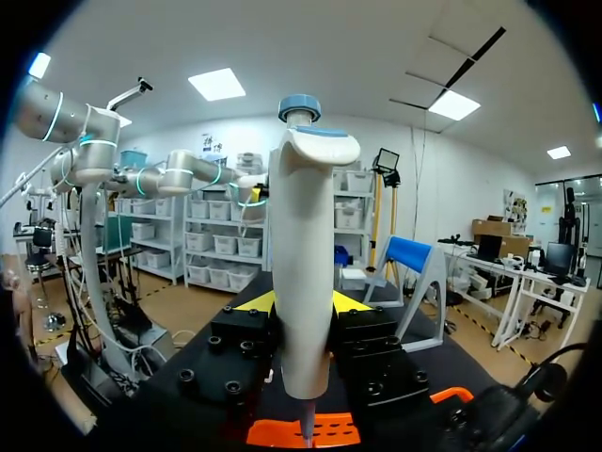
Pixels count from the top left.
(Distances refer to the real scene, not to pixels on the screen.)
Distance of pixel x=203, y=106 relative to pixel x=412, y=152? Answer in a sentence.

My estimate is 3.27m.

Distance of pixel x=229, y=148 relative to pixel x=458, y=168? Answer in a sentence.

My estimate is 3.81m.

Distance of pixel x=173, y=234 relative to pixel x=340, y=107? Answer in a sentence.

My estimate is 2.91m.

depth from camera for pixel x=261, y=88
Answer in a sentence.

Its depth is about 2.07m.

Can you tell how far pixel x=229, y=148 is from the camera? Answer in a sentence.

That's 2.77m.

